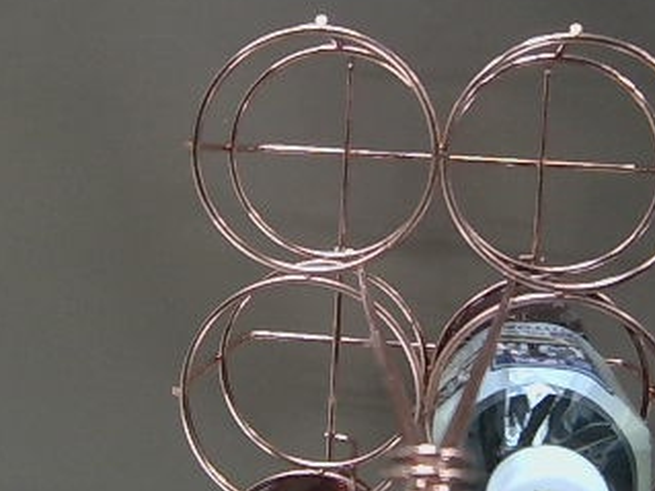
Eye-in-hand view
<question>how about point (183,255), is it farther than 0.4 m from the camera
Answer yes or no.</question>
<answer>Yes</answer>
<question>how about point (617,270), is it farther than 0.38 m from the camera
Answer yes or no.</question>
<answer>Yes</answer>
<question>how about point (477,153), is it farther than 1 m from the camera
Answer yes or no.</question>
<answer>No</answer>
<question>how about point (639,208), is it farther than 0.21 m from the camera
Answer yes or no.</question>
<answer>Yes</answer>
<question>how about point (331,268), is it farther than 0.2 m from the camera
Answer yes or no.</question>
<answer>Yes</answer>
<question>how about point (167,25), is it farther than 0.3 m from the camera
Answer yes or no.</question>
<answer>Yes</answer>
